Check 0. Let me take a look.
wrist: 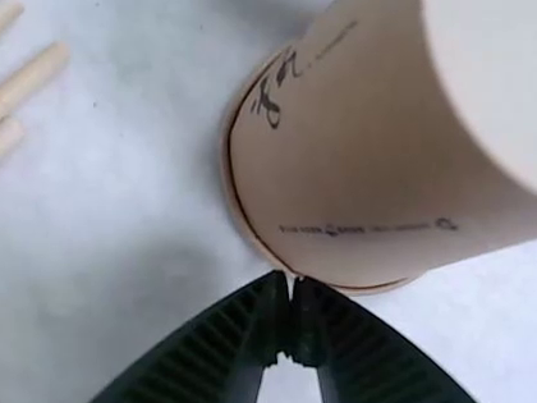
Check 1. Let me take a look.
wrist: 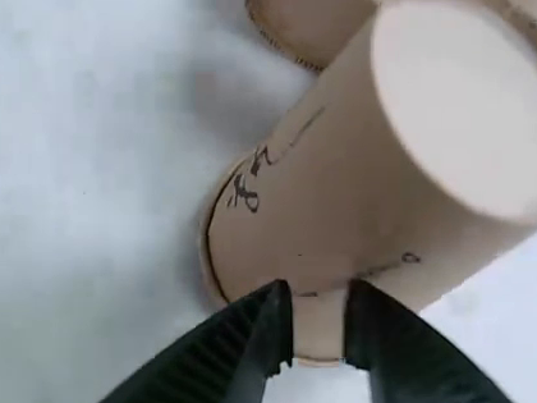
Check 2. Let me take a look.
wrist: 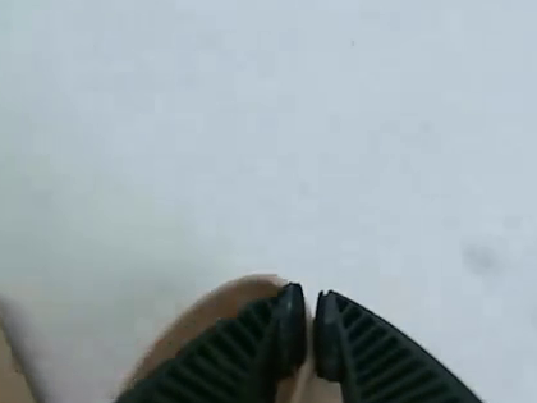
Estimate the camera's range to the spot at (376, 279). 22.7 cm
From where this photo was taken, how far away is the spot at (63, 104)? 24.7 cm
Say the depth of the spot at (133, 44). 24.3 cm
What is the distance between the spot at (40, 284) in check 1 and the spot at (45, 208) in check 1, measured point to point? 2.2 cm
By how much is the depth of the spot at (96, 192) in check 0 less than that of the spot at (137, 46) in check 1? 5.4 cm
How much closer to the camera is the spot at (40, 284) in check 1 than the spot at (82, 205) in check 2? 8.2 cm
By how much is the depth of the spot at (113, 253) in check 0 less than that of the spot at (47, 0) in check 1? 5.3 cm
